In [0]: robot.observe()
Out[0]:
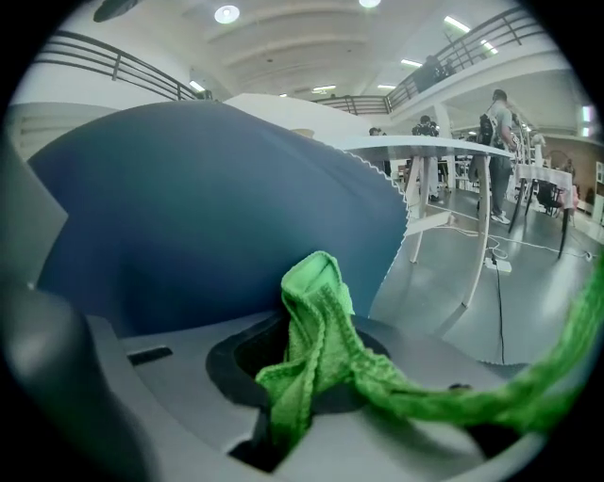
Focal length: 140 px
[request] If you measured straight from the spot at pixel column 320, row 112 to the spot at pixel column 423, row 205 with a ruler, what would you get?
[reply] Approx. 11.0 ft
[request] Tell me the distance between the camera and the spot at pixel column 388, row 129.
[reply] Approx. 11.6 ft
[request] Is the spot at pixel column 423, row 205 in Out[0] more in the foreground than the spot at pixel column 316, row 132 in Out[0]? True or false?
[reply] True
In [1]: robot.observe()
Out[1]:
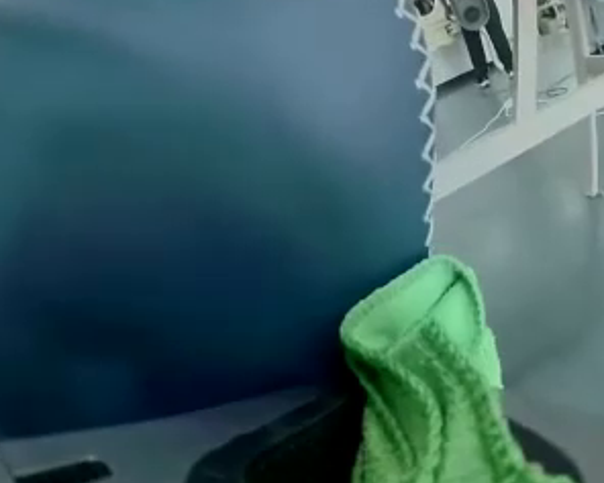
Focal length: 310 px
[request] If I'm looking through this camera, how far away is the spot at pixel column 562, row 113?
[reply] Approx. 1.2 ft
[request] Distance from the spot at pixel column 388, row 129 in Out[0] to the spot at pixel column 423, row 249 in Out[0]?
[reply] Approx. 16.0 ft
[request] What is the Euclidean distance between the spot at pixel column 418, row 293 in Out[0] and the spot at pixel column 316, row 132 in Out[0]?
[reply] Approx. 11.4 ft
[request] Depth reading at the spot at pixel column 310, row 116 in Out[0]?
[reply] Approx. 8.6 ft
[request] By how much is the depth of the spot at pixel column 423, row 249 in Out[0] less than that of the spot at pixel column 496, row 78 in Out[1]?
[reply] 4.4 ft
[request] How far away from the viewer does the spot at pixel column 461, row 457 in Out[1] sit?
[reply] Approx. 0.2 ft
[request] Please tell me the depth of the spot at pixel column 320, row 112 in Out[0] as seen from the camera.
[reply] Approx. 8.6 ft
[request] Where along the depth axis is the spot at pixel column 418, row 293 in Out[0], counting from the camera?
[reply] Approx. 2.1 ft
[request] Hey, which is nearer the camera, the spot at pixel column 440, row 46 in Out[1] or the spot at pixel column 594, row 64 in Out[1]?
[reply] The spot at pixel column 594, row 64 in Out[1]
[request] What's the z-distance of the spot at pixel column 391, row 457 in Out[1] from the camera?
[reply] Approx. 0.2 ft
